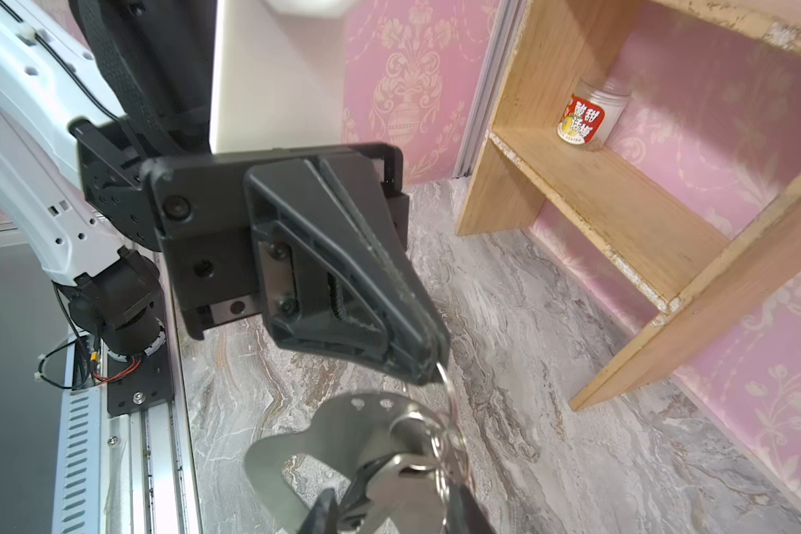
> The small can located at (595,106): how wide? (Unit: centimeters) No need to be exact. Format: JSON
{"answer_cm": 8}
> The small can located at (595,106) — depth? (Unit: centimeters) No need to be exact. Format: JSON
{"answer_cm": 56}
